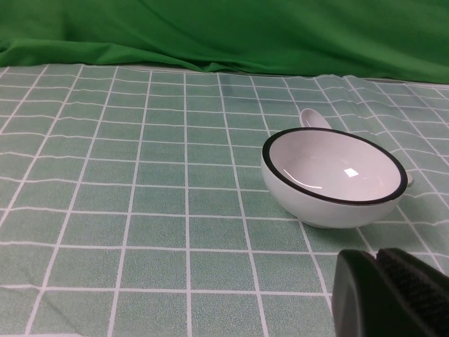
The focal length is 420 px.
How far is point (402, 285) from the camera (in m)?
0.097
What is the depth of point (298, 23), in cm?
59.3
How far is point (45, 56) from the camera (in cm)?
57.7
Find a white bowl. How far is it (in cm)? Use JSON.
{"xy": [335, 178], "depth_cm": 36.8}
